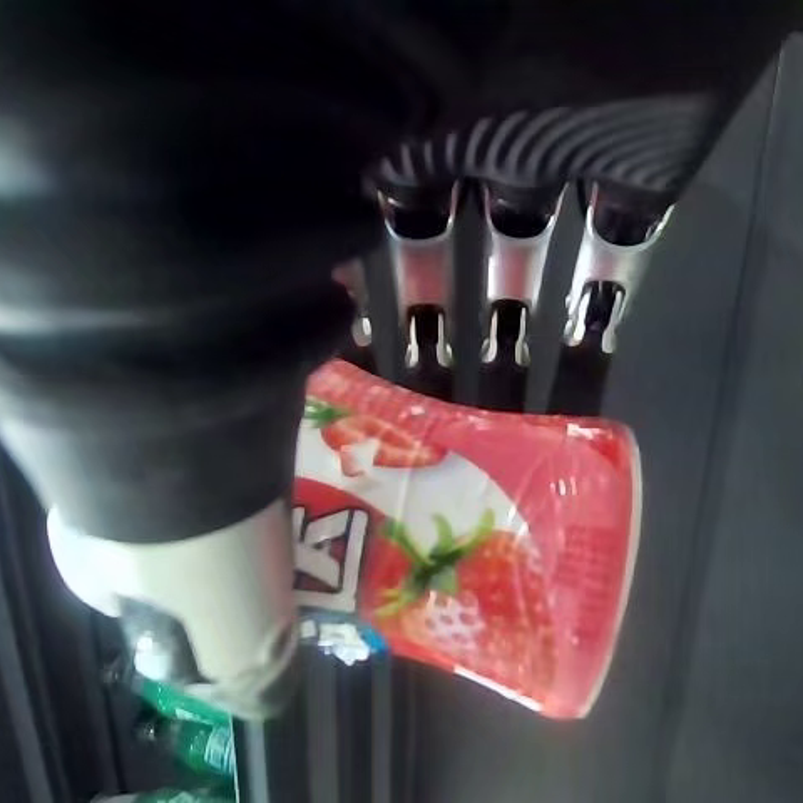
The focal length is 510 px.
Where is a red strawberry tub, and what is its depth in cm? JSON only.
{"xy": [469, 534], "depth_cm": 9.2}
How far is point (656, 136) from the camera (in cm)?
7.3
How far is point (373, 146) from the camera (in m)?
0.055
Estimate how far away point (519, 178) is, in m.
0.080
